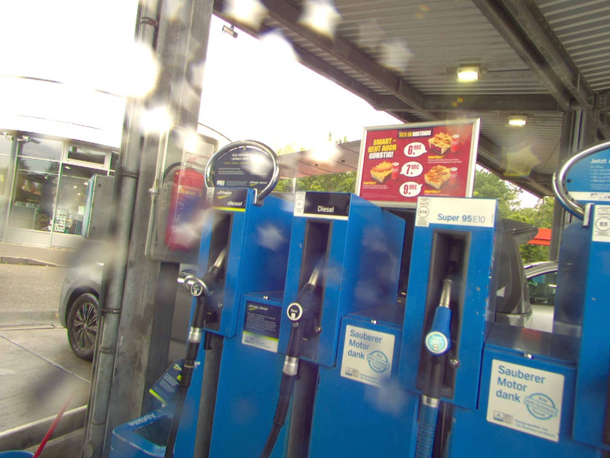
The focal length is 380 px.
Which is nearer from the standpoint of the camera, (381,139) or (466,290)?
(381,139)

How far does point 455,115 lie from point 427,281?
1.25 meters

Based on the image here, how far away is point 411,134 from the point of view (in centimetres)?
146

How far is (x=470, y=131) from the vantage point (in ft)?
3.87

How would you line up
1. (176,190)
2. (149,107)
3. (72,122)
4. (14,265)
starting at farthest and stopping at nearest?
(72,122)
(14,265)
(149,107)
(176,190)

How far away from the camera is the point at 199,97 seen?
1.84 metres

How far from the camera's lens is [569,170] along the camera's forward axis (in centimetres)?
743

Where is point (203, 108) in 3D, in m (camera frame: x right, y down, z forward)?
(-0.55, -0.62, 2.04)

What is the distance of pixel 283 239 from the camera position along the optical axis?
1.51 m

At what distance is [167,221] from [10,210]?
1449 cm

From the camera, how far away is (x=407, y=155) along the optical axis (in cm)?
131

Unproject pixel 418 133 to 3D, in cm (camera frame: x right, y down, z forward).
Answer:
(42, -34, 143)

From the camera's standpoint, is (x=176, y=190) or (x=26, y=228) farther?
(x=26, y=228)

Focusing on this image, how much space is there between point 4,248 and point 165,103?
38.3 feet

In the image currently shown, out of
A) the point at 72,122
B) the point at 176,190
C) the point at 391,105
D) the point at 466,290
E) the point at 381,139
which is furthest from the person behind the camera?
the point at 72,122

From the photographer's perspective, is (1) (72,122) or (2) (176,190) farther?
(1) (72,122)

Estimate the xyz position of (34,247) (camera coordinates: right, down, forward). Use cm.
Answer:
(-891, 58, 1217)

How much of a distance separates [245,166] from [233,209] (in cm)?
20

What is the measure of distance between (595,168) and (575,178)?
36 centimetres

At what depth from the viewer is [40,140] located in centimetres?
1342

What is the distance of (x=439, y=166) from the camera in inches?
54.8

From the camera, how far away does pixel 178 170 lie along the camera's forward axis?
1762 mm

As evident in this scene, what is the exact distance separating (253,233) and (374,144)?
1.98 ft
